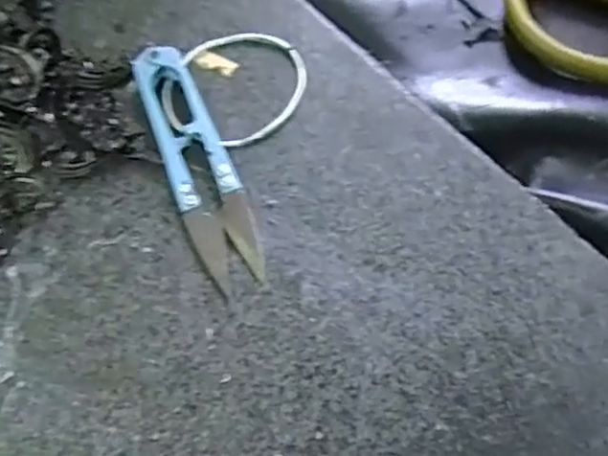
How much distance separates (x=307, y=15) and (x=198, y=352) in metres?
0.146

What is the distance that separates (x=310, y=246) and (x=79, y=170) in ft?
0.306

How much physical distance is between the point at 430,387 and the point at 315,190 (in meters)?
0.080

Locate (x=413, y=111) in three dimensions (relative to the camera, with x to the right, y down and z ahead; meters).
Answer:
(0.042, -0.045, 0.249)

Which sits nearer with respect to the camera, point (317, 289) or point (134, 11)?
point (317, 289)

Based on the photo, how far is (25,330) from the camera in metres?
0.221

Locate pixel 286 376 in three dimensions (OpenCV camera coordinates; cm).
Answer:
(-0.6, 4.8, 21.0)

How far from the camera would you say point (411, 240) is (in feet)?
0.746

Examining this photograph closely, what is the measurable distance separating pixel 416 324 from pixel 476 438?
1.55 inches

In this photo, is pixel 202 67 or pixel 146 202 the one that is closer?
pixel 146 202

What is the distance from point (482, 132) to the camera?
26.0cm

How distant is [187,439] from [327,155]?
0.111 metres

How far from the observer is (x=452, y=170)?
0.780 ft

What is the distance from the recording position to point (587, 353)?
0.208 metres

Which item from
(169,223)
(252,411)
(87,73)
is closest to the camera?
(252,411)

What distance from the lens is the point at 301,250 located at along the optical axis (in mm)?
228

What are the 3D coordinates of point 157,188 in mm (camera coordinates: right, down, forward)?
(-54, -15, 240)

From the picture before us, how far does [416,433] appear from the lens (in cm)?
20.1

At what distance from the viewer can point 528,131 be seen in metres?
0.258

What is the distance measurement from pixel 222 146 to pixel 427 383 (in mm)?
111

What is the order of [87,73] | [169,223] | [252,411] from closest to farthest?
[252,411], [169,223], [87,73]

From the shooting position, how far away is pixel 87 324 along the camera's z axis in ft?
0.725

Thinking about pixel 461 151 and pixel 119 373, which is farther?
pixel 461 151
